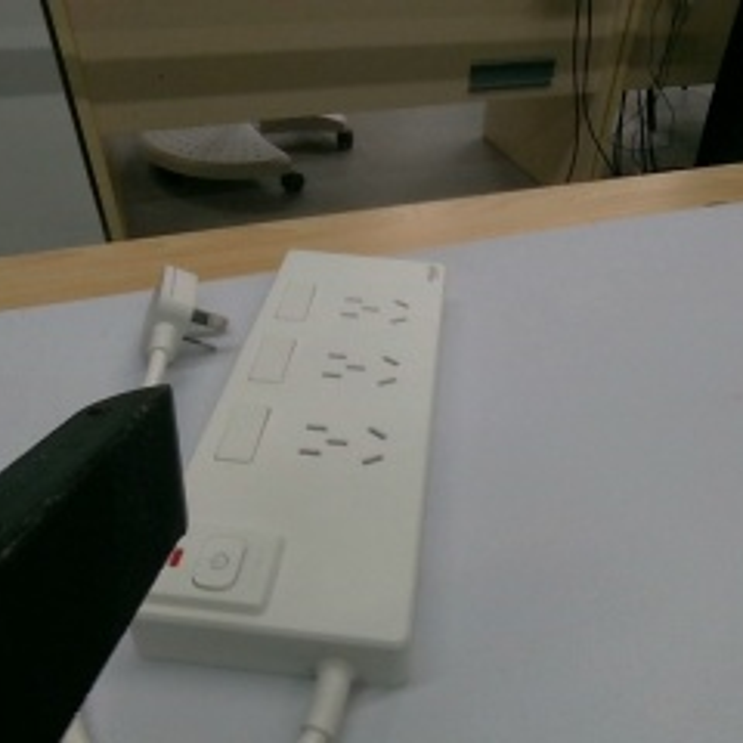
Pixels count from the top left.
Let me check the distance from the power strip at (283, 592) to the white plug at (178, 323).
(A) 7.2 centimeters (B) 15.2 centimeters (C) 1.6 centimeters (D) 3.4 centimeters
(B) 15.2 centimeters
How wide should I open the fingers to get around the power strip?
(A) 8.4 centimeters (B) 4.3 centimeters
(A) 8.4 centimeters
